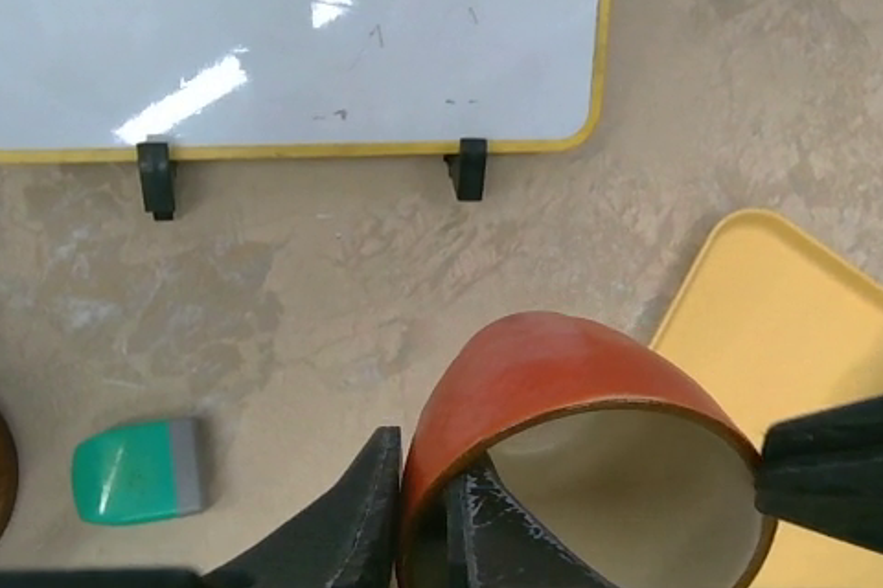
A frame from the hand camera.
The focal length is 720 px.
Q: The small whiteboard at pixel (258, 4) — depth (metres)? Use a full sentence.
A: From the viewpoint of this photo, the small whiteboard at pixel (258, 4) is 0.311 m away.
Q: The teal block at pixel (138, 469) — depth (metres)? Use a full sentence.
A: From the viewpoint of this photo, the teal block at pixel (138, 469) is 0.306 m away.
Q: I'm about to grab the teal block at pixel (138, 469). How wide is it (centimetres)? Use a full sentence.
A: The physical width of the teal block at pixel (138, 469) comes out to 5.3 cm.
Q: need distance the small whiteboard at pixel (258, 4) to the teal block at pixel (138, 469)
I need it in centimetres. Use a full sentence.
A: Measured in 3D, the distance from the small whiteboard at pixel (258, 4) to the teal block at pixel (138, 469) is 20.9 cm.
